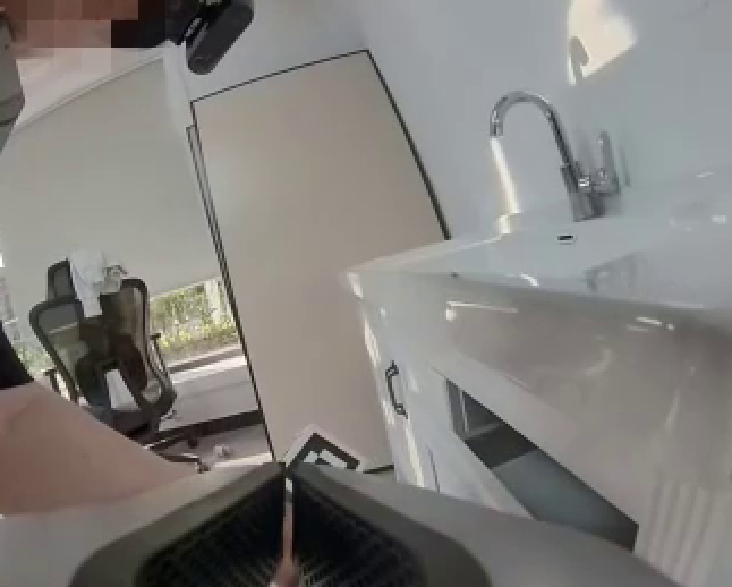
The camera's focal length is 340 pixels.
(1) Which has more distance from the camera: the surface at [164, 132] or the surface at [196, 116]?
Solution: The surface at [164, 132].
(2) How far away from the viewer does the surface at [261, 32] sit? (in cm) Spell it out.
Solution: One hundred seventy-six centimetres.
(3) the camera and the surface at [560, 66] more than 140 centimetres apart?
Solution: Nope.
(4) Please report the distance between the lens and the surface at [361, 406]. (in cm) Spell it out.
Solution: One hundred thirty-five centimetres.
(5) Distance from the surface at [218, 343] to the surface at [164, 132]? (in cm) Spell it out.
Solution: One hundred fifty centimetres.
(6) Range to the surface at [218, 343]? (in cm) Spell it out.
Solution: Two hundred eighteen centimetres.
